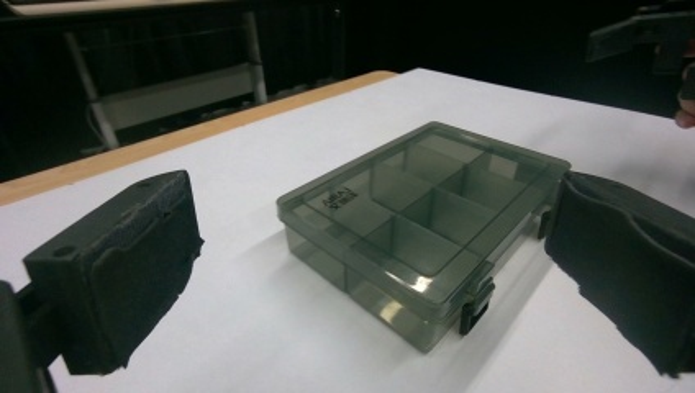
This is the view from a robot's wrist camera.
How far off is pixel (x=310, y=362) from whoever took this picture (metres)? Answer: Somewhere near 0.197 m.
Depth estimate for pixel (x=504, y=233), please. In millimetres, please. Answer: Roughly 217 mm.
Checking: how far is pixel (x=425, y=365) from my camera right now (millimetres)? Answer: Roughly 194 mm from the viewpoint.
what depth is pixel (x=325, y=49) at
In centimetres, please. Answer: Pixel (x=325, y=49) sits about 239.9 cm away.
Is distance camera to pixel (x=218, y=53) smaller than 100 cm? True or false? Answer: false
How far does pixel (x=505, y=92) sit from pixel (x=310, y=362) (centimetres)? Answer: Somewhere around 54.6 cm.
